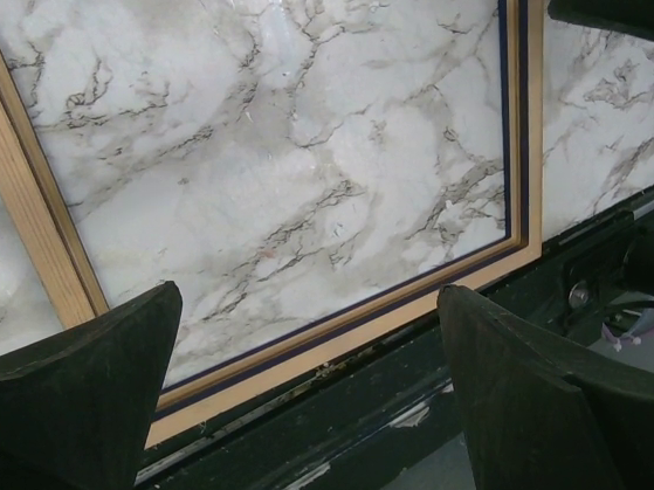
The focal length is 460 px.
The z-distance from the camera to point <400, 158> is 31.1 centimeters.
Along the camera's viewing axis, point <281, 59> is 25.5 centimeters out.
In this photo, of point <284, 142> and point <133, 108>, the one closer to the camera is point <133, 108>.
